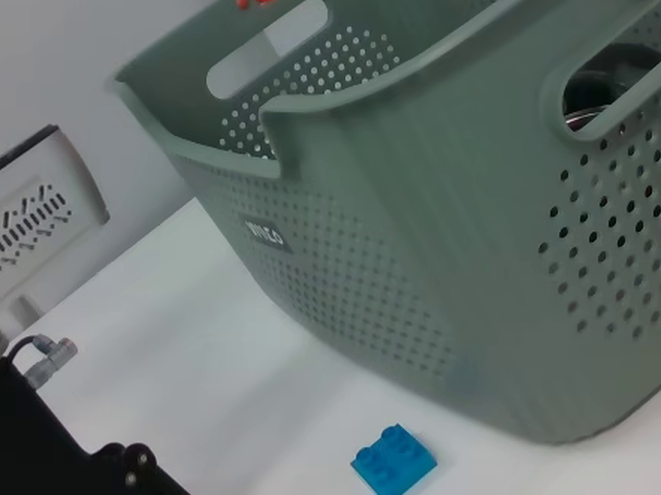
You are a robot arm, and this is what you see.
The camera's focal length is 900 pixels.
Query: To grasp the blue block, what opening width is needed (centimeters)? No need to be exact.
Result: approximately 3cm
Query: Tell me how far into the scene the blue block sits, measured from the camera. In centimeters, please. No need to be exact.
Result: approximately 43cm
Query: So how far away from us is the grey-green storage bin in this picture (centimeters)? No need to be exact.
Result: approximately 35cm
